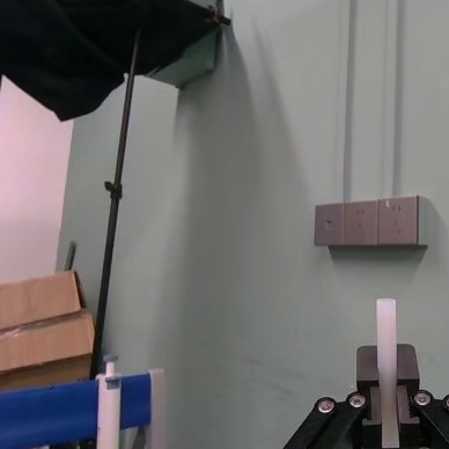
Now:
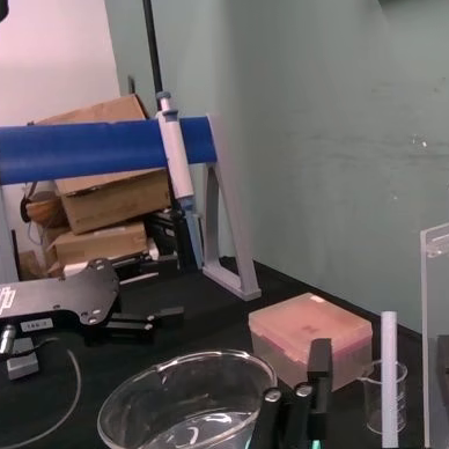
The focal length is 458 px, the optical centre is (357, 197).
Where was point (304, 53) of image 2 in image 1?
[256, 279]
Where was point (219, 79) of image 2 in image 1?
[166, 275]
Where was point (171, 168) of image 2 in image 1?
[100, 440]
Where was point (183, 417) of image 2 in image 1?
out of view
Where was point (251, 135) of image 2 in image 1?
[188, 341]
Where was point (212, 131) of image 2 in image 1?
[152, 389]
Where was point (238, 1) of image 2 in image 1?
[201, 213]
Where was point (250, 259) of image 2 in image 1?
out of view
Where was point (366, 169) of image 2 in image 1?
[300, 409]
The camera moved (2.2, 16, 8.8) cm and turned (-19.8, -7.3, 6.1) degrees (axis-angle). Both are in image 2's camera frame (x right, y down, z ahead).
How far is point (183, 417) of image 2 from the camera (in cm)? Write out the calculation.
Match in image 1: out of view, so can't triangulate
Depth by eye: about 29.2 cm
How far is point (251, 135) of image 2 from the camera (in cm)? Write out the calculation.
Match in image 1: (188, 341)
Lens distortion: small
With the camera's turn undone = (188, 341) rotated by (19.8, 7.3, -6.1) degrees = (265, 189)
Disparity in y = 189 - 135 = 54 px
Pixels from centre = 189 - 197 = -8 px
Depth = (focal length * move down - pixels from centre * move ahead) / disparity = (458 * 16 - (-8) * 8.8) / 54 = (7328 - (-70.4)) / 54 = 7398.4 / 54 = 137.0 cm
